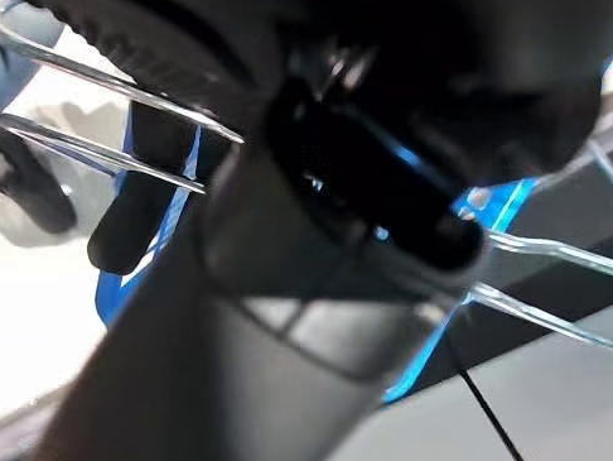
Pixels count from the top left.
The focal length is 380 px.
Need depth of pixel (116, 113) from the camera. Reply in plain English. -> 51.4 cm.
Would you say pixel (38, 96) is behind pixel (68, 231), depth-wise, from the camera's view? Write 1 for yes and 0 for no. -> 0
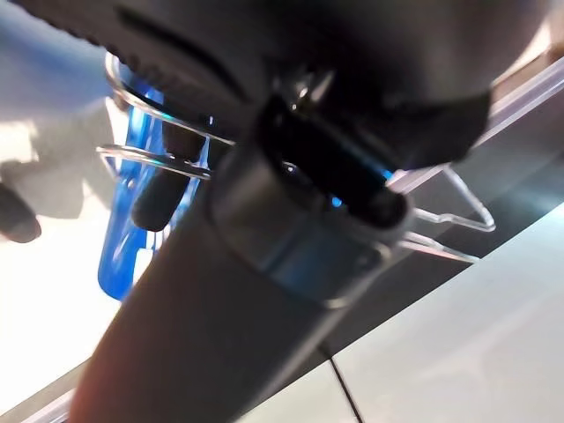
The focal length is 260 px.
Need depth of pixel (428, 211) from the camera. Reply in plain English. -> 48.0 cm.
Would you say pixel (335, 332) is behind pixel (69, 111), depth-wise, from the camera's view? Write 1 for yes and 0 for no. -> 1
